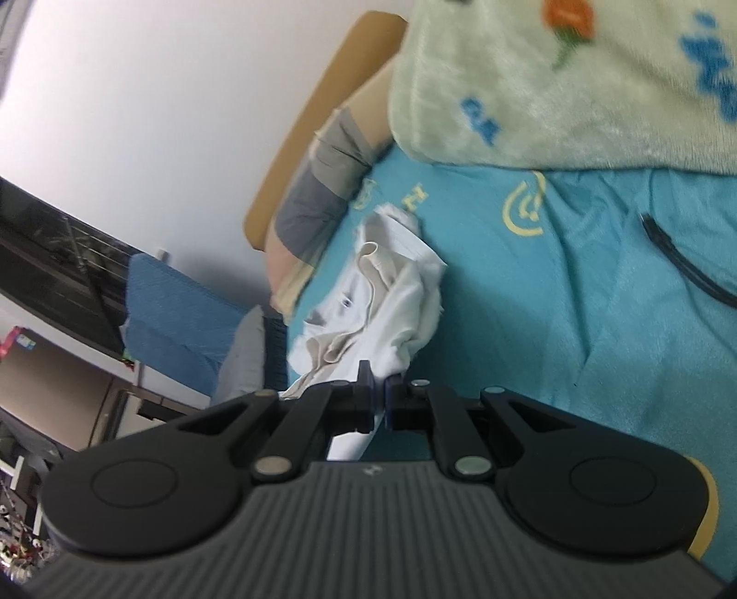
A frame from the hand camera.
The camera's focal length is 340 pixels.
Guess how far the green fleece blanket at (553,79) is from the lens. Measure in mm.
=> 190 mm
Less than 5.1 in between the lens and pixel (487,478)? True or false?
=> True
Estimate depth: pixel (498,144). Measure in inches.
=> 12 in
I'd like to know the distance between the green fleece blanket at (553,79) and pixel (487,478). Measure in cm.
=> 25 cm
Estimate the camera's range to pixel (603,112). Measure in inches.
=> 7 in
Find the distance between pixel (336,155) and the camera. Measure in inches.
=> 26 in
